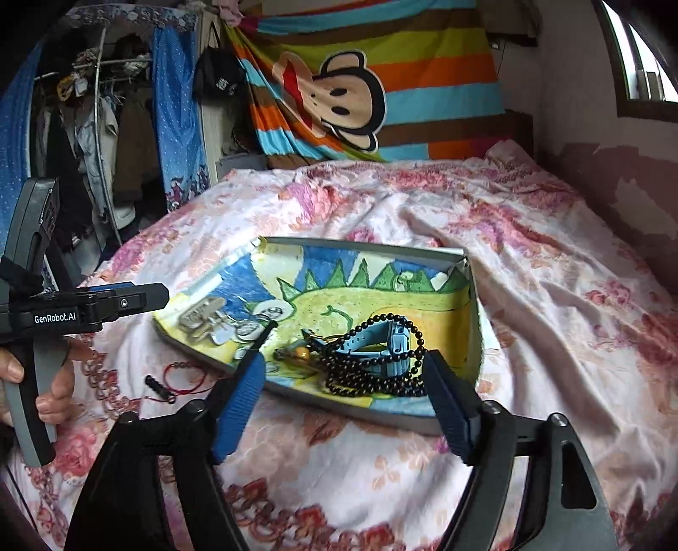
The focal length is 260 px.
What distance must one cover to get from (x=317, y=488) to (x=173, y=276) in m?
0.353

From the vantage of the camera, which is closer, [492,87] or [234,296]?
[234,296]

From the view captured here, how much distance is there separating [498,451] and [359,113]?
160.6 cm

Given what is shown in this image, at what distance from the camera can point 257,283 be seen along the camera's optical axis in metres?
0.374

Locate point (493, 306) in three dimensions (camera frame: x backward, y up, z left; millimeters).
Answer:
(-295, -27, -196)

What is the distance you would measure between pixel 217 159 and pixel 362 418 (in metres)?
1.619

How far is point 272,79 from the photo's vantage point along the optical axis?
109.6cm

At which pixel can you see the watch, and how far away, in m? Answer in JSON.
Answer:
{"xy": [382, 343], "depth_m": 0.213}

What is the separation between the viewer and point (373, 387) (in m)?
0.186

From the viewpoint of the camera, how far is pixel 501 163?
1013 mm

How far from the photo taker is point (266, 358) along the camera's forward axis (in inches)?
9.72

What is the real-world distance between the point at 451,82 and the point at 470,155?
1.544ft

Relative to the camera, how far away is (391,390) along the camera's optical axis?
181mm

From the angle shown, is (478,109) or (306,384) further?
(478,109)

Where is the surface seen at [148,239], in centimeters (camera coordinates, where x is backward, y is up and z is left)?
(-44.5, 10.0, 41.5)

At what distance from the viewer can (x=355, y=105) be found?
49.05 inches

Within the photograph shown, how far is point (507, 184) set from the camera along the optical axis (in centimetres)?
90.6

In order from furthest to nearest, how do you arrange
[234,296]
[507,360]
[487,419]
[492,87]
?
[492,87]
[234,296]
[507,360]
[487,419]
